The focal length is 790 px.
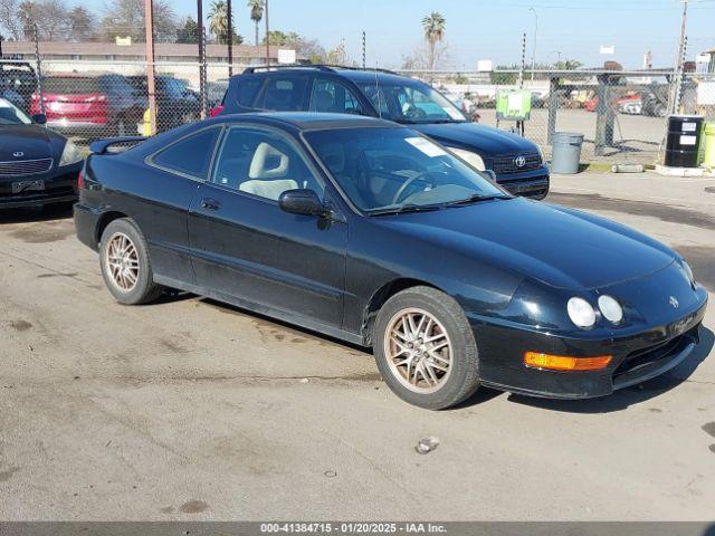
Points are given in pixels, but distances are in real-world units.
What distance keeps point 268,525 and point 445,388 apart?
1320mm

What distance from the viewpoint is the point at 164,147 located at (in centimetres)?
577

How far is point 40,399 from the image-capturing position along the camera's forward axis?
435 cm

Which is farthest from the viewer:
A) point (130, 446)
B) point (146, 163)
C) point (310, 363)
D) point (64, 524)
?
point (146, 163)

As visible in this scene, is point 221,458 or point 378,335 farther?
point 378,335

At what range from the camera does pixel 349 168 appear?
4.91m

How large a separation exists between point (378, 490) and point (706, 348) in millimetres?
2906

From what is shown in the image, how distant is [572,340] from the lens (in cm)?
378

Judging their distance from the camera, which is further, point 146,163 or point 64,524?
point 146,163

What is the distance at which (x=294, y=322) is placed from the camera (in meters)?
4.88

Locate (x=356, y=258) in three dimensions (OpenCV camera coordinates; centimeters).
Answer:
(0, -5, 445)

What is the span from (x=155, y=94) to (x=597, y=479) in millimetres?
15814

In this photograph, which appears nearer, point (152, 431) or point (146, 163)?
point (152, 431)

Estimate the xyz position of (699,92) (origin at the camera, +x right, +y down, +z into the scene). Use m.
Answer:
(7.14, -3.67, 16.38)

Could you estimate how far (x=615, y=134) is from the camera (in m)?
24.0

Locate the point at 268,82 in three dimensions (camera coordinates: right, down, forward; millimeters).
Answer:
(-1195, -2504, 10570)

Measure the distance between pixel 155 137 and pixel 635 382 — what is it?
388 centimetres

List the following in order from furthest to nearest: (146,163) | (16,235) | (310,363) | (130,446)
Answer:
1. (16,235)
2. (146,163)
3. (310,363)
4. (130,446)

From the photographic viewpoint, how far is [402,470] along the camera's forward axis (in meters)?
3.61

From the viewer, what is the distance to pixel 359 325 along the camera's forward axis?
452 cm

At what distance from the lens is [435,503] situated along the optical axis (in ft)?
11.0

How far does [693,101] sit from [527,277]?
14714 millimetres

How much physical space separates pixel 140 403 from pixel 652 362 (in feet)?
9.07
